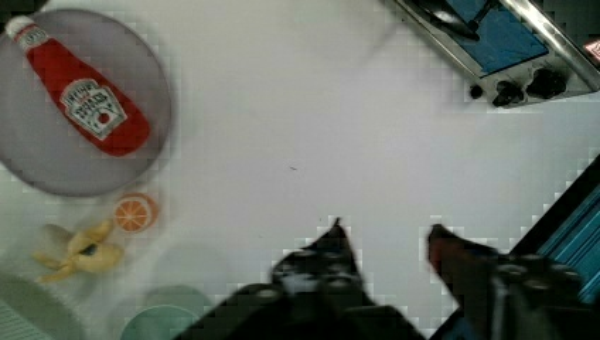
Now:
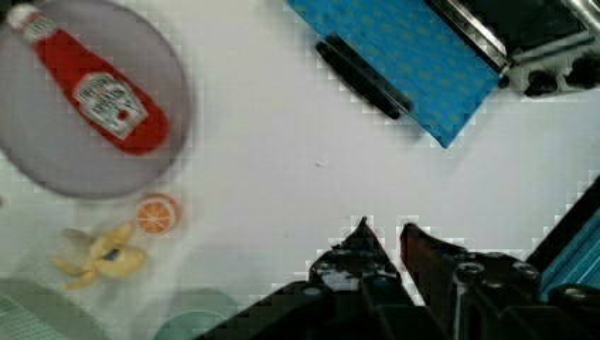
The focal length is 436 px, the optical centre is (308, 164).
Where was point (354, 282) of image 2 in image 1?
on the gripper
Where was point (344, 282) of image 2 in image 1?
on the gripper
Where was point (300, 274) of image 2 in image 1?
hidden
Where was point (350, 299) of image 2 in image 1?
on the gripper
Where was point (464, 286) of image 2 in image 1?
on the gripper
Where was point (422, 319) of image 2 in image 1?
on the gripper
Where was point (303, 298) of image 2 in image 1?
on the gripper
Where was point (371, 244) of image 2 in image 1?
on the gripper
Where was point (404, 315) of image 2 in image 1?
on the gripper
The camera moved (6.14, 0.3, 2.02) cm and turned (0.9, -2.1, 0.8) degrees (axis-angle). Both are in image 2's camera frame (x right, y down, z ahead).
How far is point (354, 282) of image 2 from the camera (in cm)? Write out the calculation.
Same point in image 1: it moves with the camera, so can't triangulate
Depth by eye ≈ 11.3 cm
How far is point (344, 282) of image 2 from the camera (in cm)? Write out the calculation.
Same point in image 1: it moves with the camera, so can't triangulate
Depth by eye ≈ 11.4 cm
